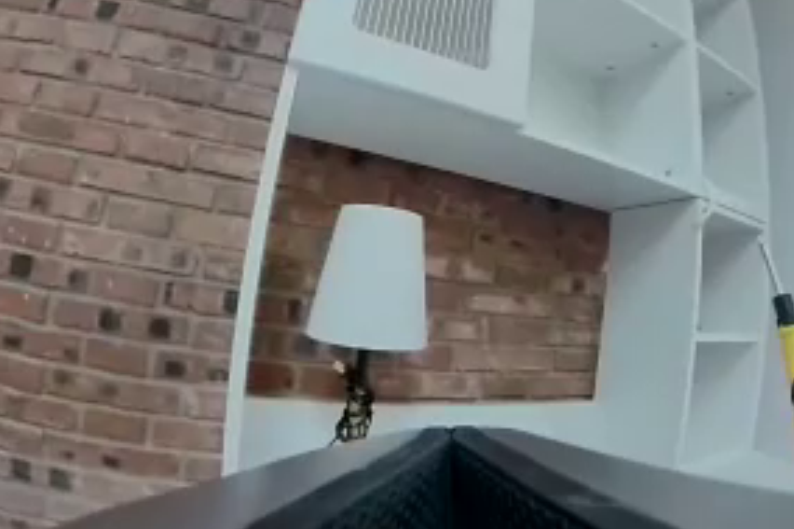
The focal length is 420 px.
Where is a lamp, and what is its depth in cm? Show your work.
Location: (367, 309)
Endpoints: (308, 323), (426, 323)
Size in the image = 426 − 308 = 118 px
Real size ≈ 14.5 cm
Distance from the camera = focal length × real size / size in the image = 420 × 14.5 / 118 = 51.6 cm
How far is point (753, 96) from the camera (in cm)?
85.6
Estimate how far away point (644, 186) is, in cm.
69.7
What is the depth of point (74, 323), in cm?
54.9
